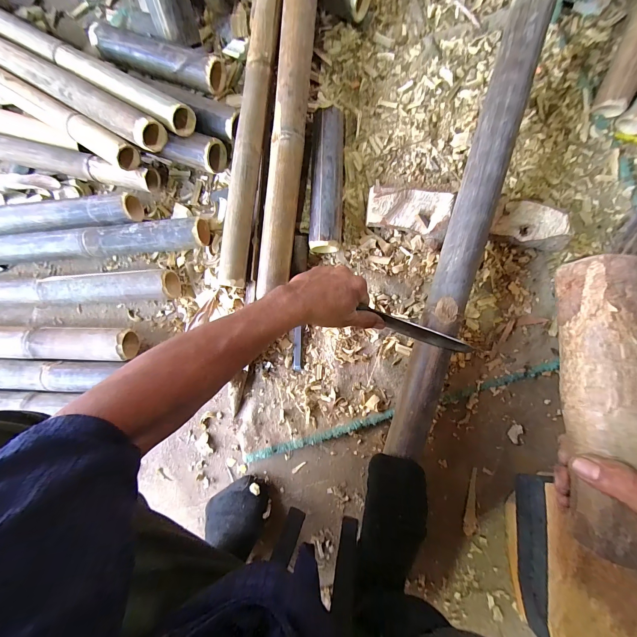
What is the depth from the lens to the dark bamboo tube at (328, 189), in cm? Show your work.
Edge pixels: (331, 107), (324, 254)
Actual size across the view ≈ 26.5 cm
Size in pixels = √((331 - 324)² + (254 - 107)²) = 147 px
Focal length ≈ 290 px
Depth = focal length × actual size / size in pixels = 290 × 26.5 / 147 = 52.3 cm
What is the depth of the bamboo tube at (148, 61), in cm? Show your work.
Edge pixels: (88, 36), (226, 79)
Actual size across the view ≈ 28.1 cm
Size in pixels = √((226 - 88)² + (79 - 36)²) = 145 px
Depth = focal length × actual size / size in pixels = 290 × 28.1 / 145 = 56.2 cm
